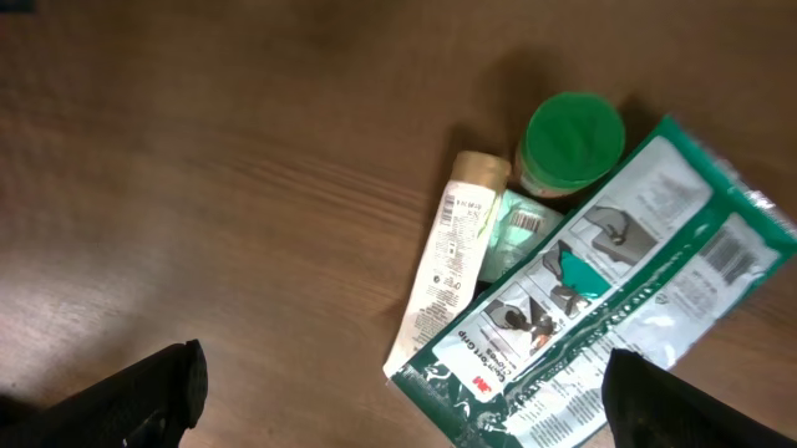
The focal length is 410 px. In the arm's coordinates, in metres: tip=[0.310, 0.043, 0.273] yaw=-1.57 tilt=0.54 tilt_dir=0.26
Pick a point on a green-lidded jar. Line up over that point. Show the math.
Green-lidded jar: pixel (570, 144)
Where the gripper would land: (441, 290)
Error right in the image ≈ 0.094 m
Error up in the image ≈ 0.107 m
Image right, in the arm's axes = (cos(yaw), sin(yaw)) = (cos(-1.57), sin(-1.57)) = (0.001, -1.000)
Image up, in the arm's axes = (-sin(yaw), cos(yaw)) = (1.000, 0.001)
Move = error right · image right + error up · image up = 0.094 · (0.001, -1.000) + 0.107 · (1.000, 0.001) = (0.107, -0.094) m
Goal = tip + move = (0.310, 0.043) + (0.107, -0.094) = (0.417, -0.051) m
Length of the move = √(0.107² + (-0.094)²) = 0.142 m
Lined up already (within 0.02 m)? 0.142 ≥ 0.02, so no
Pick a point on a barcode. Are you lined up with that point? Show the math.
Barcode: pixel (729, 256)
Where the gripper would land: (441, 290)
Error right in the image ≈ 0.217 m
Error up in the image ≈ 0.029 m
Image right, in the arm's axes = (cos(yaw), sin(yaw)) = (cos(-1.57), sin(-1.57)) = (0.001, -1.000)
Image up, in the arm's axes = (-sin(yaw), cos(yaw)) = (1.000, 0.001)
Move = error right · image right + error up · image up = 0.217 · (0.001, -1.000) + 0.029 · (1.000, 0.001) = (0.029, -0.217) m
Goal = tip + move = (0.310, 0.043) + (0.029, -0.217) = (0.339, -0.174) m
Length of the move = √(0.029² + (-0.217)²) = 0.219 m
Lined up (within 0.02 m)? 0.219 ≥ 0.02, so no
